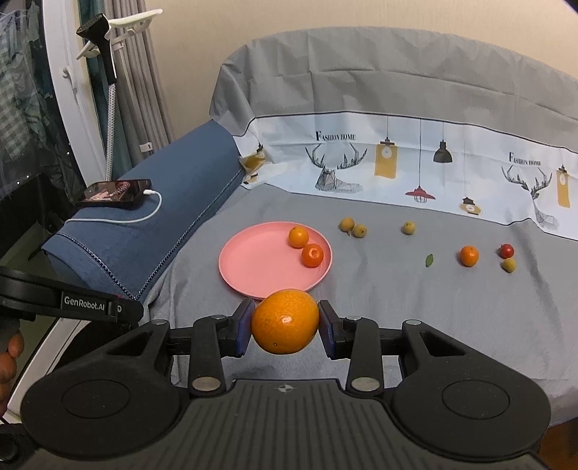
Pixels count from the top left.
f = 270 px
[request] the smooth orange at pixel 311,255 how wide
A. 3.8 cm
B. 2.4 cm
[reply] A. 3.8 cm
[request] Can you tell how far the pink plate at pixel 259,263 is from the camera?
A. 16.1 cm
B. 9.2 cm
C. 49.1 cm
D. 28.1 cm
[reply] C. 49.1 cm
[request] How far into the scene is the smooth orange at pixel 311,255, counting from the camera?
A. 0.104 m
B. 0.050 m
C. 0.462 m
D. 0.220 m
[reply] C. 0.462 m
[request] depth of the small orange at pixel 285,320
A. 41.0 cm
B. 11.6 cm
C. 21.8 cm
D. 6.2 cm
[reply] B. 11.6 cm
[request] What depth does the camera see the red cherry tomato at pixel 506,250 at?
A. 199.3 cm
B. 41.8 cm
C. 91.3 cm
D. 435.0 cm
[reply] B. 41.8 cm
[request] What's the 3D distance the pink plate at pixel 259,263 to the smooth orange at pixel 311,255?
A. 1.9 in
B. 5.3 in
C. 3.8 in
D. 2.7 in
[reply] C. 3.8 in
